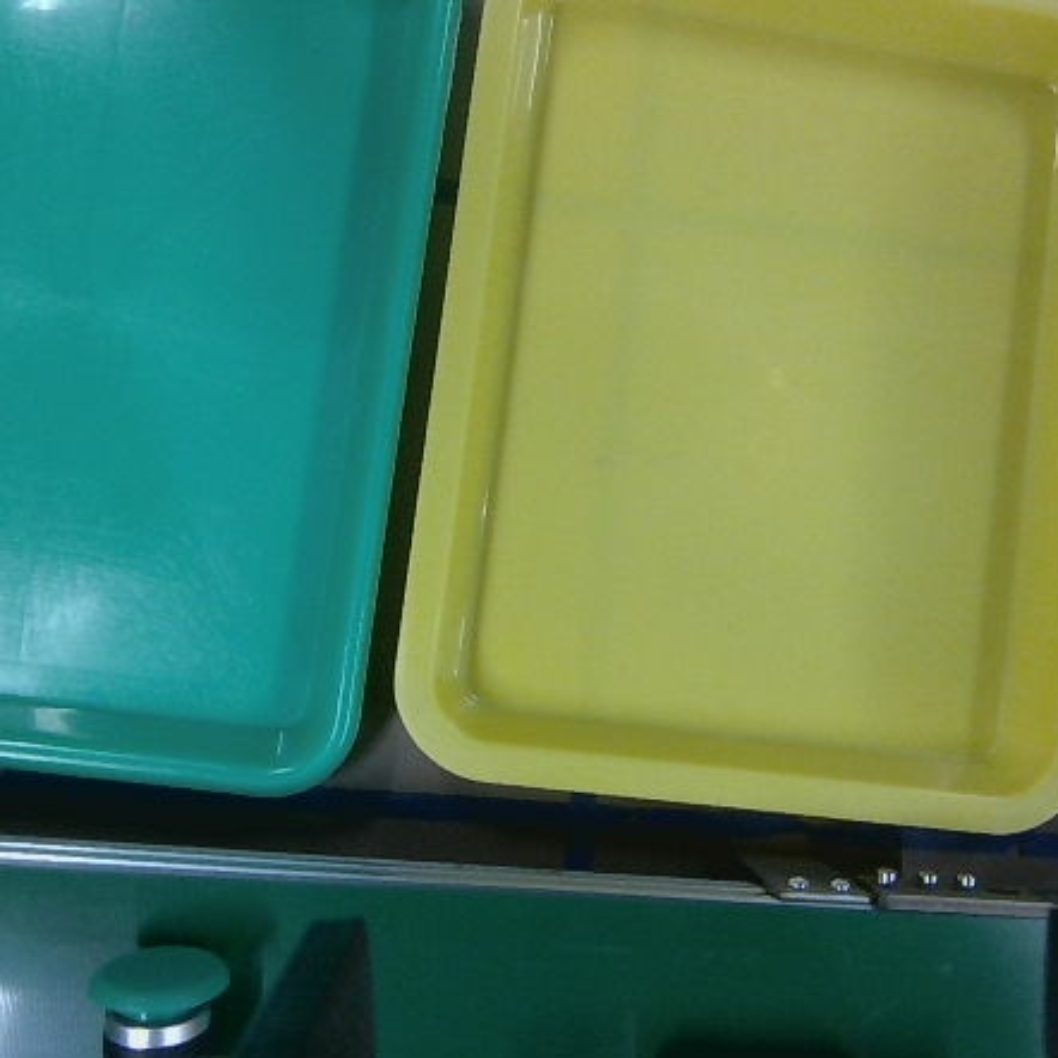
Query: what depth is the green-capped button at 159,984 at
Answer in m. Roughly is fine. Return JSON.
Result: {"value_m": 0.34}
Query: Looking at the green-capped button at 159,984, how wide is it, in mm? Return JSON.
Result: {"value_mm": 22}
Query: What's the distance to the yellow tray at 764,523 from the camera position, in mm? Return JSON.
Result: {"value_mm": 441}
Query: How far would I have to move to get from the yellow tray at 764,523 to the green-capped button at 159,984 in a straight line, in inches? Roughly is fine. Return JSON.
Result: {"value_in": 10}
